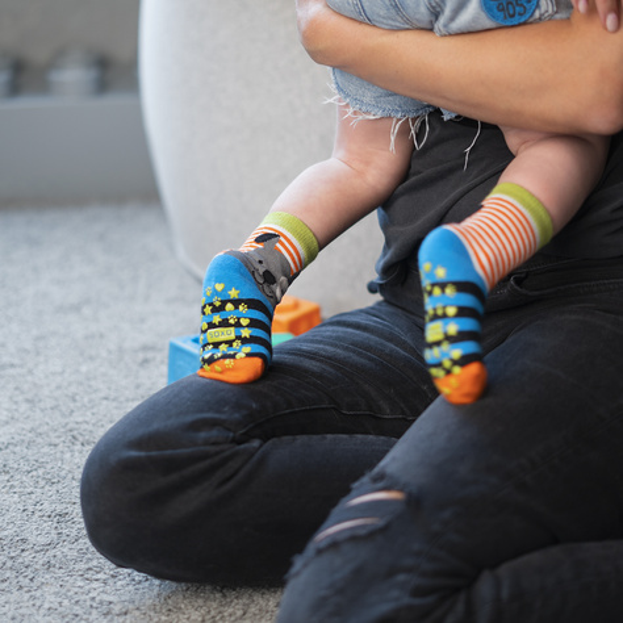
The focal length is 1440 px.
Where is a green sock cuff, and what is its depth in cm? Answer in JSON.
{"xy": [529, 208], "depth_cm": 93.2}
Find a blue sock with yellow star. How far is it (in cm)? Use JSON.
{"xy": [472, 280], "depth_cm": 89.4}
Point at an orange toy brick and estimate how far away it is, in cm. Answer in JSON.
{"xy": [296, 316], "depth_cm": 141.7}
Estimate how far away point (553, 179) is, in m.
0.95
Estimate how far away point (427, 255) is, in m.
0.90
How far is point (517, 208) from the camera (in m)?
0.93
